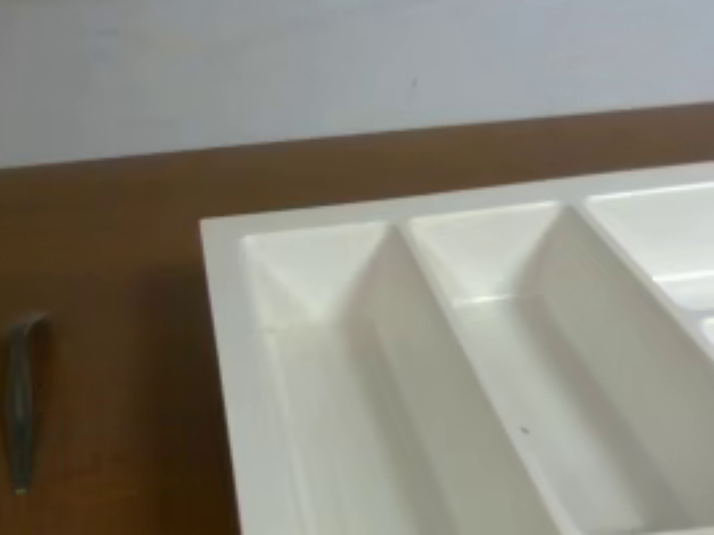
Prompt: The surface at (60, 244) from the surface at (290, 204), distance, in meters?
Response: 0.141m

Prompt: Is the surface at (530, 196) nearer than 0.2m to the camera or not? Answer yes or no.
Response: No

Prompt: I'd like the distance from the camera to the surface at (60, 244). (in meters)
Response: 0.496m

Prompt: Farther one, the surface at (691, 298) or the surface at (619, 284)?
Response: The surface at (691, 298)

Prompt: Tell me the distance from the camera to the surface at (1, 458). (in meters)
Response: 0.343m

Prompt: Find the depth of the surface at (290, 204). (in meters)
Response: 0.536m

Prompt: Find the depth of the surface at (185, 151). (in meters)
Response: 0.605m

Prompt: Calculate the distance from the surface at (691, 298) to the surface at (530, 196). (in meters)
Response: 0.093m

